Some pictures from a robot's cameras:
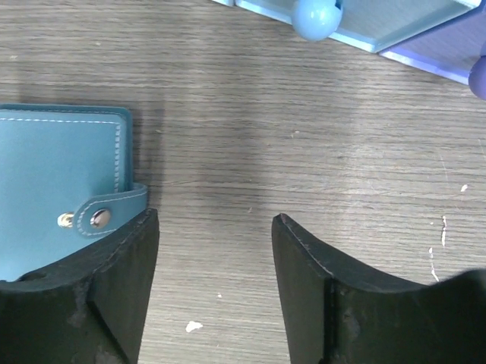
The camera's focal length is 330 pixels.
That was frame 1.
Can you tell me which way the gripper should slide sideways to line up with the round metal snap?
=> left
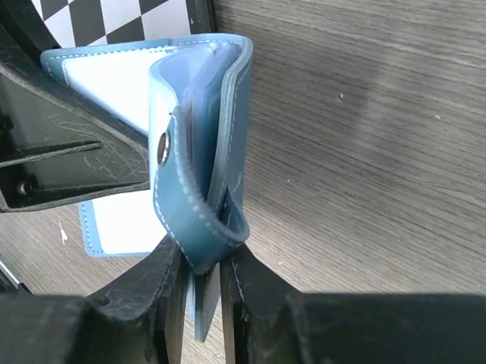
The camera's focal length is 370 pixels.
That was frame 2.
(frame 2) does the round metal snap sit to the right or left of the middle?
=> left
